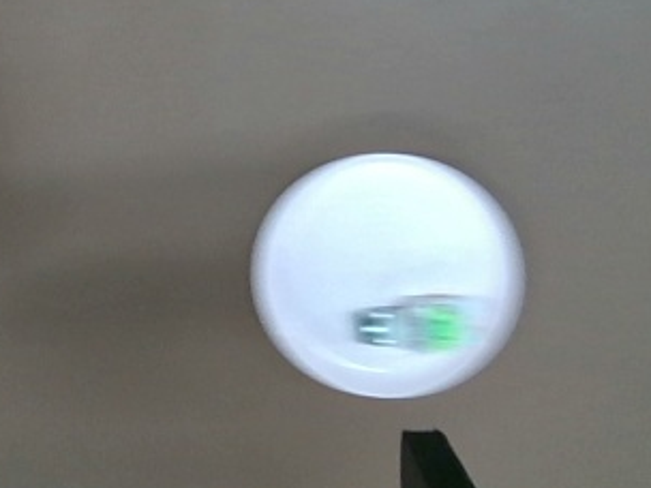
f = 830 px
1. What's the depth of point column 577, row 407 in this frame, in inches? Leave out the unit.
26.1
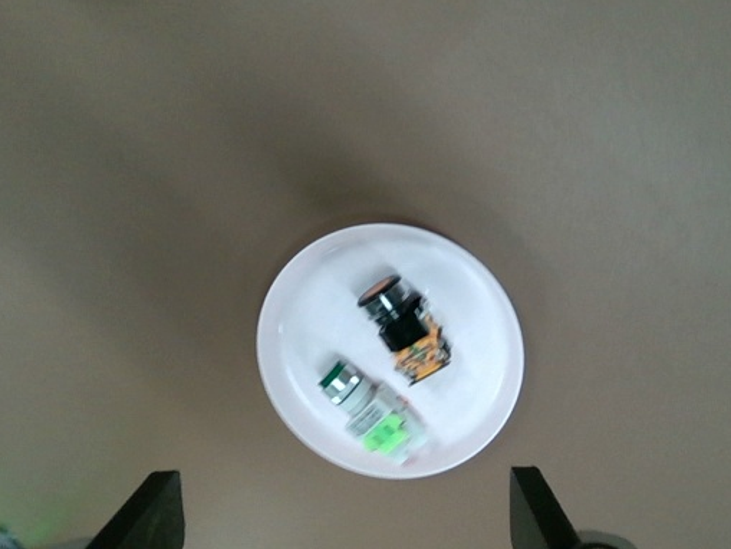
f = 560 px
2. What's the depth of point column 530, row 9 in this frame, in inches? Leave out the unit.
12.8
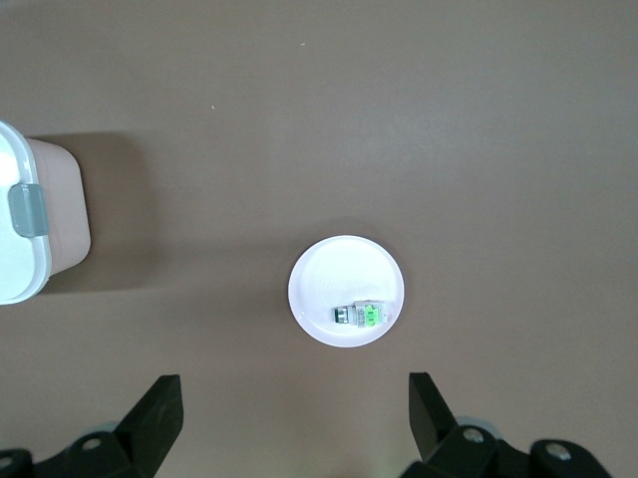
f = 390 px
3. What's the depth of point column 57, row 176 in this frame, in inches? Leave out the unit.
21.1
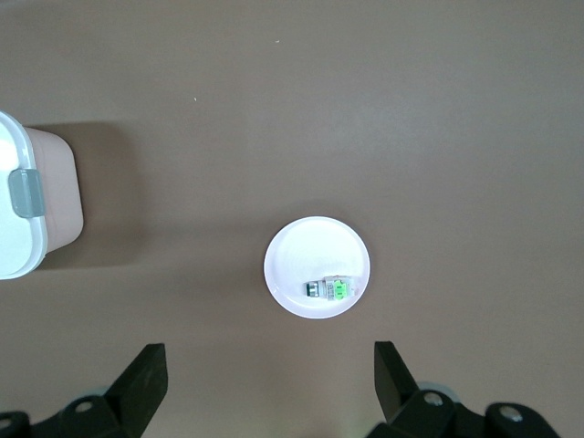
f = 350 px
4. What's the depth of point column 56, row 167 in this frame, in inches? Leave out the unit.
21.5
